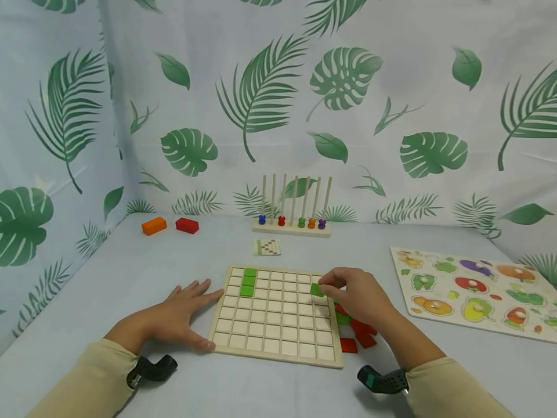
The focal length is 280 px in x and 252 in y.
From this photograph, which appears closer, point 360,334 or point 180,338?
point 180,338

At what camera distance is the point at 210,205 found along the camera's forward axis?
81.2cm

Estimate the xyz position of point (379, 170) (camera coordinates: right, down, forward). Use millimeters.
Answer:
(248, -107, 735)

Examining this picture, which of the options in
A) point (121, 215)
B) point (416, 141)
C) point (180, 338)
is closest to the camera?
point (180, 338)

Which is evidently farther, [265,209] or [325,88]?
[265,209]

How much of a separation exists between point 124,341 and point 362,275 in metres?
0.385

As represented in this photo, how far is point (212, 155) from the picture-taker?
0.709m

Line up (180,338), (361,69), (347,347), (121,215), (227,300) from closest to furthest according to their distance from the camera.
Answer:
(180,338) → (347,347) → (227,300) → (361,69) → (121,215)

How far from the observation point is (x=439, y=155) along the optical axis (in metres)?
0.696

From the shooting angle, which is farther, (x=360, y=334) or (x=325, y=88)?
(x=325, y=88)

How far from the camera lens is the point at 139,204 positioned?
2.653 ft

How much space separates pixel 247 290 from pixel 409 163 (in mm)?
514

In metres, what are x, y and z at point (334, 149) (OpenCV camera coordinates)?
(0.132, -0.159, 0.692)

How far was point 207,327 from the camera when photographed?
48.7cm

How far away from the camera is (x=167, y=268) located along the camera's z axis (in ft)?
2.013

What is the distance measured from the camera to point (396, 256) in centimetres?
70.4

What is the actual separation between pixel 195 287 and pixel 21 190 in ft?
1.163

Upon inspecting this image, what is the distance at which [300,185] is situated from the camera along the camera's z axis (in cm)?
75.7

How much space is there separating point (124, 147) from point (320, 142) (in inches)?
19.74

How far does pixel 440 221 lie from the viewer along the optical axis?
0.857m

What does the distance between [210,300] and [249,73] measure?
1.729ft

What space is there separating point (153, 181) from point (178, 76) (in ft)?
1.041

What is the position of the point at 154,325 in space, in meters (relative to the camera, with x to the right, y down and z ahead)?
(-0.196, 0.205, 0.424)
